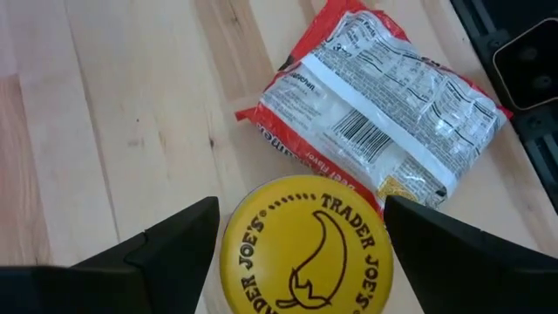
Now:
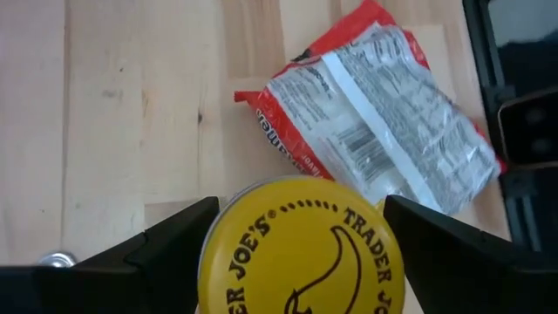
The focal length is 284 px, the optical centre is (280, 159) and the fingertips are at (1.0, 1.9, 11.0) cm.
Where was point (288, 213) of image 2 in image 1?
[276, 209]
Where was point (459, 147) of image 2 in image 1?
[455, 106]
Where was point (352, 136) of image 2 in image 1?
[346, 124]
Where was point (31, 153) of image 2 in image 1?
[86, 206]
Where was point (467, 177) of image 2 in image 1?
[470, 132]
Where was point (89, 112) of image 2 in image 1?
[121, 163]
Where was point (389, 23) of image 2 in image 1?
[359, 9]
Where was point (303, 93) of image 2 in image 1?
[293, 98]
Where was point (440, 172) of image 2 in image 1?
[440, 135]
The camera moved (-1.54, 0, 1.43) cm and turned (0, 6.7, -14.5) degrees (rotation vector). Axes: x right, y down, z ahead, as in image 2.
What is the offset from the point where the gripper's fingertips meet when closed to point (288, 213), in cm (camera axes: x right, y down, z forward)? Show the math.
Same point in image 1: (276, 209)
Lens distortion: small
Without the rotation = (276, 209) rotated by (0, -6.7, 14.5) degrees = (230, 203)
Shift in x = 230 − 288 = -58 px
Pixels from centre = 230 − 280 = -50 px
Depth = (focal length × move right − pixels from centre × move ahead) / shift = (284 × (-1.54) − (-50) × 1.43) / (-58) = (-437.36 − (-71.5)) / (-58) = -365.86 / (-58) = 6.3 cm
Right of the camera = (x − centre x) × depth / focal length = (288 − 280) × 6.3 / 284 = 0.2 cm
Down from the camera = (y − centre y) × depth / focal length = (213 − 159) × 6.3 / 284 = 1.2 cm
Offset = (right, down, depth) − fingertips = (0.2, 1.2, 6.3) − (1.0, 1.9, 11.0) = (-0.8, -0.7, -4.7) cm
Would the fingertips close on that exact spot? no
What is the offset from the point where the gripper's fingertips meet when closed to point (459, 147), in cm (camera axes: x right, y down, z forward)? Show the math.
Same point in image 1: (455, 106)
Lens distortion: small
Without the rotation = (455, 106) rotated by (0, -6.7, 14.5) degrees = (419, 148)
Shift in x = 419 − 459 = -40 px
Pixels from centre = 419 − 280 = 139 px
Depth = (focal length × move right − pixels from centre × move ahead) / shift = (284 × (-1.54) − 139 × 1.43) / (-40) = (-437.36 − 198.77) / (-40) = -636.13 / (-40) = 15.9 cm
Right of the camera = (x − centre x) × depth / focal length = (459 − 280) × 15.9 / 284 = 10.0 cm
Down from the camera = (y − centre y) × depth / focal length = (147 − 159) × 15.9 / 284 = -0.7 cm
Offset = (right, down, depth) − fingertips = (10.0, -0.7, 15.9) − (1.0, 1.9, 11.0) = (9.0, -2.6, 4.9) cm
Would the fingertips close on that exact spot? no
